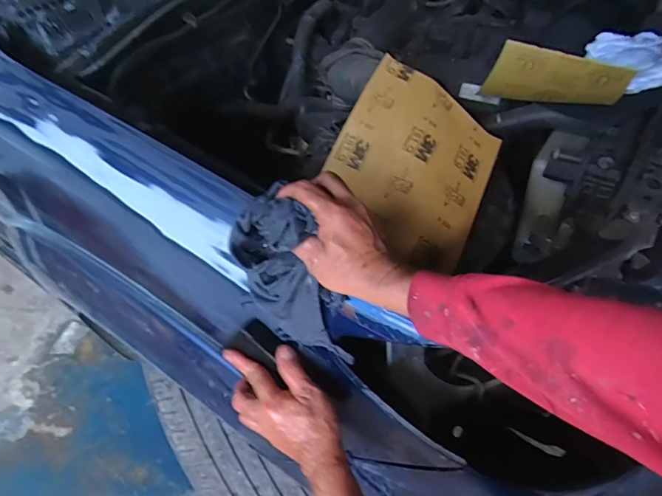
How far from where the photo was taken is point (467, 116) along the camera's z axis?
26.19 inches

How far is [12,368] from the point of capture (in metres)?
1.870

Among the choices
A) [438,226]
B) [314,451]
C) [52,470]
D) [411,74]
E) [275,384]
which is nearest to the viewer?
[314,451]

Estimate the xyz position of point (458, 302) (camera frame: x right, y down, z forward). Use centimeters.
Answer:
(10.1, 4.3, 33.7)

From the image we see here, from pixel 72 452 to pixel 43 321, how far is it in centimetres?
72.9

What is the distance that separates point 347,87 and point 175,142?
0.355 meters

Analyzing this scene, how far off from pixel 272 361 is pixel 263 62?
2.868 feet

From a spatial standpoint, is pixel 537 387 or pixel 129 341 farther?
pixel 129 341

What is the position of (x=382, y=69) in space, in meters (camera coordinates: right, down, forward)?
(0.078, -0.269, 0.650)

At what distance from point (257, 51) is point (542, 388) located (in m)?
1.054

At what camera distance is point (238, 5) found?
0.960 metres

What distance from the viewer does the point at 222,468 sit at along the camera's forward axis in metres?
0.840

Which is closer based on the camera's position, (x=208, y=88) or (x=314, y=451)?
(x=314, y=451)

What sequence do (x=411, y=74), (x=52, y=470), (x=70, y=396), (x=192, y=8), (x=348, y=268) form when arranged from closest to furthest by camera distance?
(x=348, y=268) → (x=411, y=74) → (x=192, y=8) → (x=52, y=470) → (x=70, y=396)

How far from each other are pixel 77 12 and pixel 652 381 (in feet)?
3.042

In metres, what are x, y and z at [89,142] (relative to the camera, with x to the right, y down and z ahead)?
(-0.310, -0.137, 0.569)

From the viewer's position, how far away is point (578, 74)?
2.521 ft

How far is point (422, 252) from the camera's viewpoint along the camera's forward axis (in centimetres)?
56.4

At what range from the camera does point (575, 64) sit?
0.761m

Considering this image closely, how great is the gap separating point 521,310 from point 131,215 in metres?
0.484

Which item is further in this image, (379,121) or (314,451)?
(379,121)

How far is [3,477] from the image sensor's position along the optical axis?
1570mm

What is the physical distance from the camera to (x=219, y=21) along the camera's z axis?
0.964 meters
